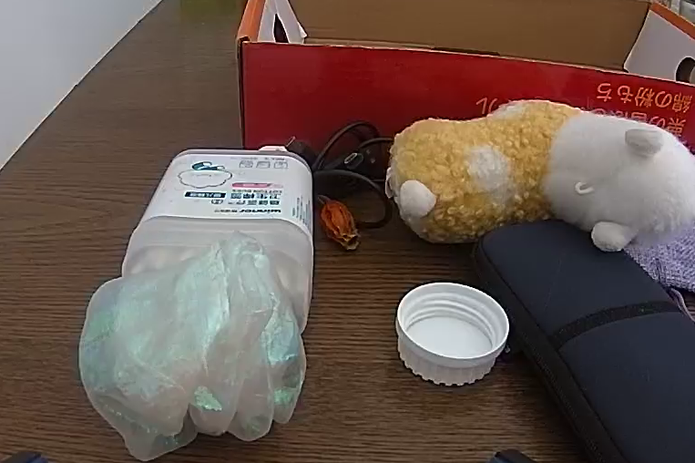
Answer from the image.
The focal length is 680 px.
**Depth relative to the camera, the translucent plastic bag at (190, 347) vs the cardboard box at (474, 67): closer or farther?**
closer

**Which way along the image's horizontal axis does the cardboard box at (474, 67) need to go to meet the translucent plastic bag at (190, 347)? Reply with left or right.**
left

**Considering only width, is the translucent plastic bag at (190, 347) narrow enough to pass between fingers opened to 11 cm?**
yep

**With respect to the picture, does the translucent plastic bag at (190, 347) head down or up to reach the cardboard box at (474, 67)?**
up

